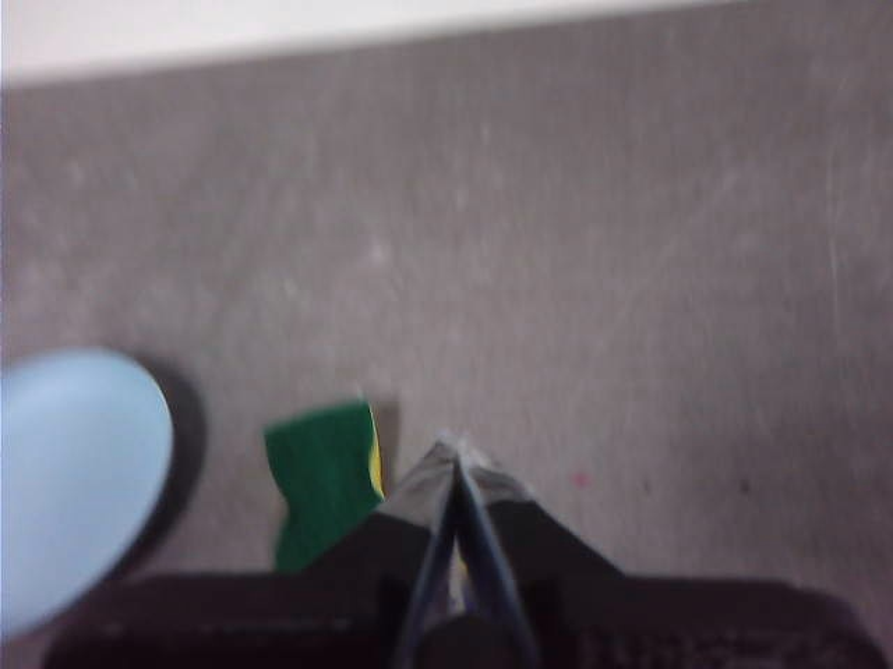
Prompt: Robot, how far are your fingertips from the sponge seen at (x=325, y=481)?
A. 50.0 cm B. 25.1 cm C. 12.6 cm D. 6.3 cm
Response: B

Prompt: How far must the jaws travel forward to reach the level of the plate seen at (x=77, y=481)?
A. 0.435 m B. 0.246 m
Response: B

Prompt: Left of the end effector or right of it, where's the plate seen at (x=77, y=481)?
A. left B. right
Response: A

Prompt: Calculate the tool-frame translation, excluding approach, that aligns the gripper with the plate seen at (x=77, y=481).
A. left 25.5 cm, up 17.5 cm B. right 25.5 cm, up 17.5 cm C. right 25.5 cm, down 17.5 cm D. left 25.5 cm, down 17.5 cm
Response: D

